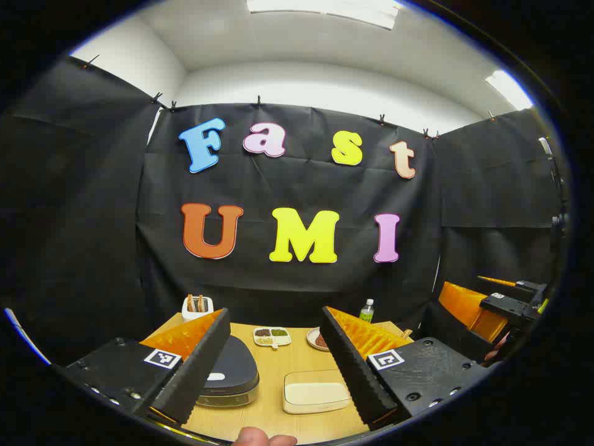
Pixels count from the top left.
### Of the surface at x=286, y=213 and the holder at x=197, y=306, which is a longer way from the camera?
The surface at x=286, y=213.

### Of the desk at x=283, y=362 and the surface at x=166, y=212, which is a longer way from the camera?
The surface at x=166, y=212.

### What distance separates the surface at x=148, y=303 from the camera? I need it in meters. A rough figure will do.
Around 0.78 m.

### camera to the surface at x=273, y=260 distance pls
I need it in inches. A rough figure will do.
Looks like 37 in.

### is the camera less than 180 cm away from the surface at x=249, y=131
yes

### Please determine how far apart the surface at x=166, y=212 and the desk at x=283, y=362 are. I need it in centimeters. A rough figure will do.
Close to 95 cm.

